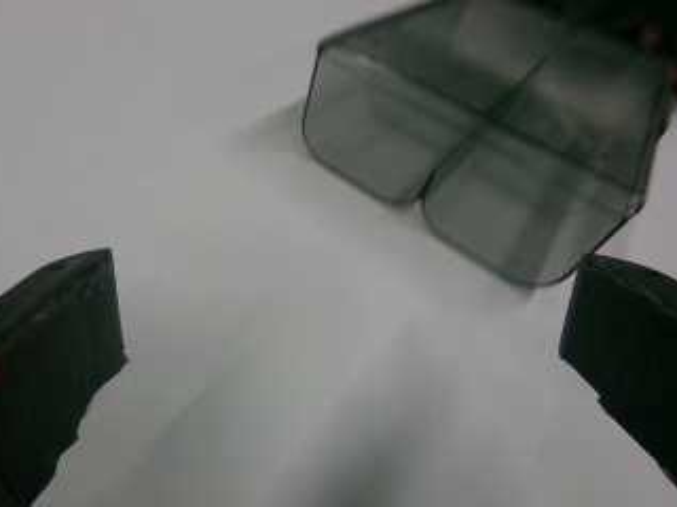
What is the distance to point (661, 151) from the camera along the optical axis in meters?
0.32

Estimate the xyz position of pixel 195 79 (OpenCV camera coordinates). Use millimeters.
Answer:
(-72, -88, 226)

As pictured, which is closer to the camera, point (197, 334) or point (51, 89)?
point (197, 334)

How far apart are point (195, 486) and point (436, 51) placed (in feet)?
0.94

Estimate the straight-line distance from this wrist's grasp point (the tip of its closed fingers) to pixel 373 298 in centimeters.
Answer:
5.0

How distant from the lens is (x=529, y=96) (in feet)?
0.97

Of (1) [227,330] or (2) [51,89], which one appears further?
(2) [51,89]

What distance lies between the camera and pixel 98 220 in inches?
5.89

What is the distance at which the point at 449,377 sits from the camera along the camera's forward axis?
14.8 cm

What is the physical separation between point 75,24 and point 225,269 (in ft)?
0.60

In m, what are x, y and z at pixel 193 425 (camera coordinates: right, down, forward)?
(-0.037, 0.044, 0.115)

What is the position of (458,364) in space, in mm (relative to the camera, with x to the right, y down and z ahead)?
(38, 36, 153)

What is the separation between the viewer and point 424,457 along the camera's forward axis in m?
0.13

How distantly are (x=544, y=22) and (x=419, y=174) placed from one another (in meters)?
0.18

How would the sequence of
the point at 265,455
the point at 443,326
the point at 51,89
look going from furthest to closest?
the point at 51,89
the point at 443,326
the point at 265,455

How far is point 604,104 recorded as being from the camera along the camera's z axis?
295mm

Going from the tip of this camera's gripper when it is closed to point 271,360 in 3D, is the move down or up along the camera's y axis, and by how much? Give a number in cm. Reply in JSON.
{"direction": "down", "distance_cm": 2.4}

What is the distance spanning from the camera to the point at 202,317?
0.448ft

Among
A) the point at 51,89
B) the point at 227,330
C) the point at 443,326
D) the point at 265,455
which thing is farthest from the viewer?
the point at 51,89

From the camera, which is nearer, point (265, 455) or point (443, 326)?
point (265, 455)

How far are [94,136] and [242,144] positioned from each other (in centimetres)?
6.0

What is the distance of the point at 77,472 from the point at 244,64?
216mm

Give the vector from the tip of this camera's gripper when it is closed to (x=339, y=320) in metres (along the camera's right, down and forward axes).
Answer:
(0.001, 0.014, 0.037)

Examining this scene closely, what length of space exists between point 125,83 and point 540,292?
0.669 ft

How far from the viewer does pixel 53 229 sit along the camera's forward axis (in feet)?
0.47

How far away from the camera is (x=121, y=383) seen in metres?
0.12

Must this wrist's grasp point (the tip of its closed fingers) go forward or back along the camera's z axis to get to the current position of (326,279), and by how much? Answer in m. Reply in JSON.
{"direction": "forward", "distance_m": 0.047}
